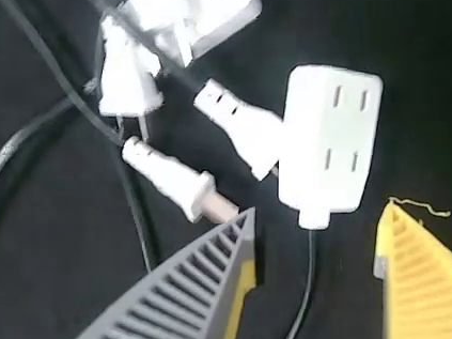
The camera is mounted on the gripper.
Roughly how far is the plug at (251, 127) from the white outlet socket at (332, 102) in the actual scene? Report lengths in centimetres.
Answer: A straight line from the plug at (251, 127) to the white outlet socket at (332, 102) would be 3 cm long.
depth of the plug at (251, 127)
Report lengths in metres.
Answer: The plug at (251, 127) appears at a camera distance of 0.18 m.
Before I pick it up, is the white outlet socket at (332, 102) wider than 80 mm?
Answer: No
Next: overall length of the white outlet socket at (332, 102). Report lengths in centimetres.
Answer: Lengthwise, the white outlet socket at (332, 102) comes in at around 6 cm.
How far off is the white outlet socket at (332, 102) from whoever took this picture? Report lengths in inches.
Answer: Measured from the camera, the white outlet socket at (332, 102) is 7 in away.
